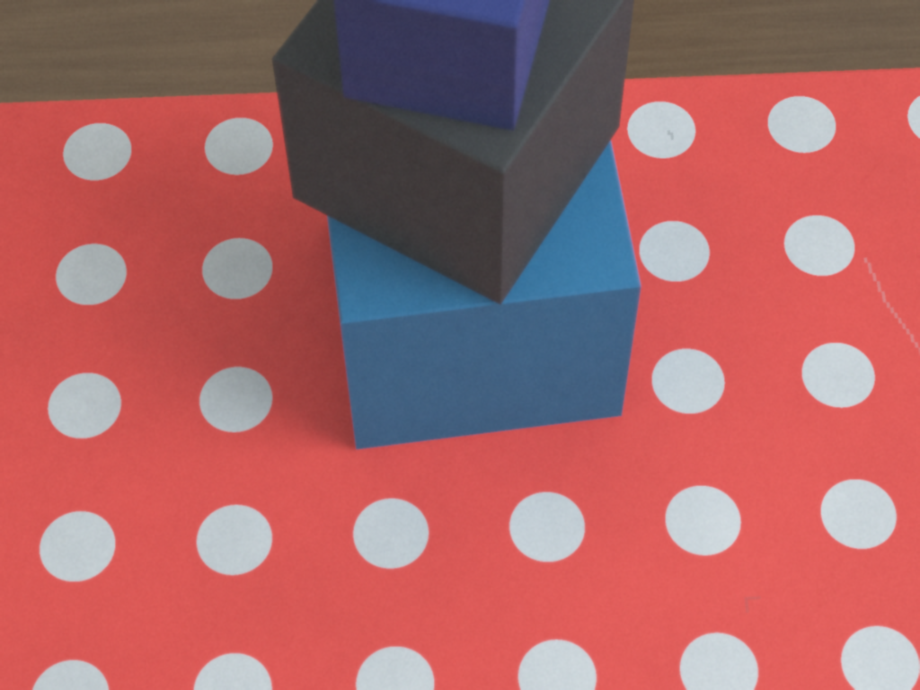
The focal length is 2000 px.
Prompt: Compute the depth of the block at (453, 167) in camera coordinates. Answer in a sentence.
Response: From the look of it, the block at (453, 167) is 33.2 cm from the camera.

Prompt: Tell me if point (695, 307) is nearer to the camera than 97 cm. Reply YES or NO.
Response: YES

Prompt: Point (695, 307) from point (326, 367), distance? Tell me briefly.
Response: The straight-line distance between point (695, 307) and point (326, 367) is 7.9 cm.

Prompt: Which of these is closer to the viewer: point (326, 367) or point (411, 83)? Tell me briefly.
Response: Depth-wise, of point (326, 367) and point (411, 83), the nearer is point (411, 83).

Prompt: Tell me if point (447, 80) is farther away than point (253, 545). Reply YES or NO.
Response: NO

